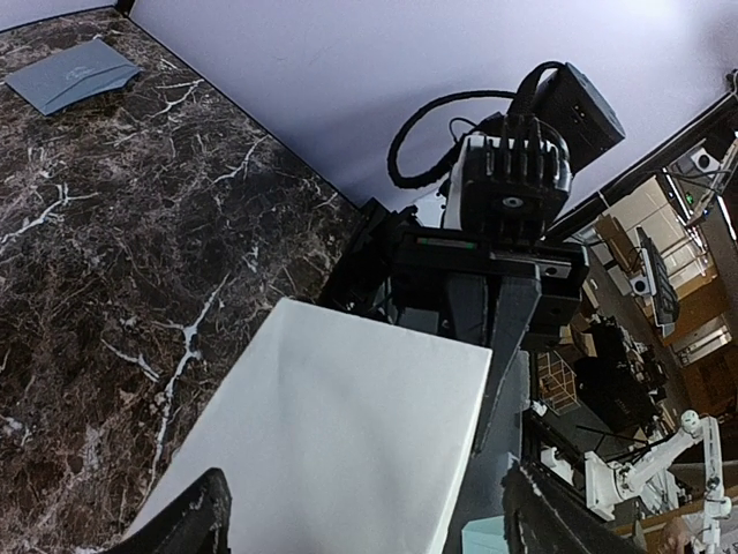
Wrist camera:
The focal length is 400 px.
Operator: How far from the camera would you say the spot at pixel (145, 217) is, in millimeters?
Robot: 433 mm
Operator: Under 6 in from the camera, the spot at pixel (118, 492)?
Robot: no
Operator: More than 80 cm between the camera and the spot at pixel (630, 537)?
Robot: yes
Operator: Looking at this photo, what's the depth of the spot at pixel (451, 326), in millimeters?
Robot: 172 mm
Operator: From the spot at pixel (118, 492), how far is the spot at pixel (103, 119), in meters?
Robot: 0.476 m
